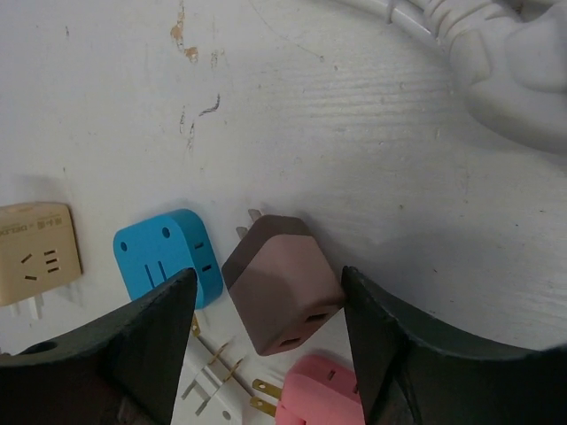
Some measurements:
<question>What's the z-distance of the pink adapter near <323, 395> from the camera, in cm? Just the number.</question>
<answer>15.4</answer>
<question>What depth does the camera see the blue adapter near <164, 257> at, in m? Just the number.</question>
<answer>0.186</answer>
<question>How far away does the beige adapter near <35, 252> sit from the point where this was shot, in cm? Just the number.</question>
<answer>22.7</answer>
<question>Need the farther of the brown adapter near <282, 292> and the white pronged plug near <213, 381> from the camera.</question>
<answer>white pronged plug</answer>
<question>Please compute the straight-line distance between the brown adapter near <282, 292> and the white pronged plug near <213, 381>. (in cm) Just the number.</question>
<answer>9.9</answer>
